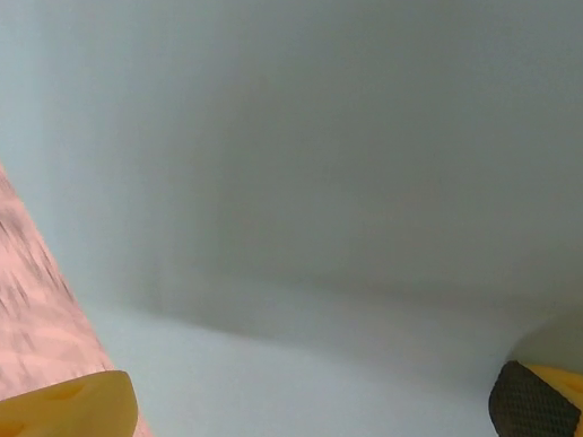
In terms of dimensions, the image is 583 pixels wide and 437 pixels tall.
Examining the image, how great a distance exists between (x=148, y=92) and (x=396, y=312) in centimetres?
7.4

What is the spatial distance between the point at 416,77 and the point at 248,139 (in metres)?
0.037

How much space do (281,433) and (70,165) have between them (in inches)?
3.31

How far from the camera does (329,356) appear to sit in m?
0.099

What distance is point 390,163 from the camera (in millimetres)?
88

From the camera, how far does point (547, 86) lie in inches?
3.04

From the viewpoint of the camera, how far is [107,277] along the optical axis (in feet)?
0.376

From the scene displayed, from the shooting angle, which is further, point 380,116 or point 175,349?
point 175,349

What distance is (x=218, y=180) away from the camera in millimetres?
101

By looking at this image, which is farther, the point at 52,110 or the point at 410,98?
the point at 52,110

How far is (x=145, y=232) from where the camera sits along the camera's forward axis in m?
0.109

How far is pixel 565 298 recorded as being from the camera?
0.081 meters

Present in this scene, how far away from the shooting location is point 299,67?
0.091m

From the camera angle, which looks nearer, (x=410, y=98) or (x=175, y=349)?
(x=410, y=98)

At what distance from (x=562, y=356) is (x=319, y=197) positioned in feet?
0.190

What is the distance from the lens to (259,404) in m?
0.106

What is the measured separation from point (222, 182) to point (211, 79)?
0.074 ft

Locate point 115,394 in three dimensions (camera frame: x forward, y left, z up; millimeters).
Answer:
(86, 34, -34)

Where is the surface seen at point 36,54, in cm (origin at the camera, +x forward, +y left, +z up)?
(11.1, 6.3, 4.0)

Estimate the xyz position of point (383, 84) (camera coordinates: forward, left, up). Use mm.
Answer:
(86, -18, 27)
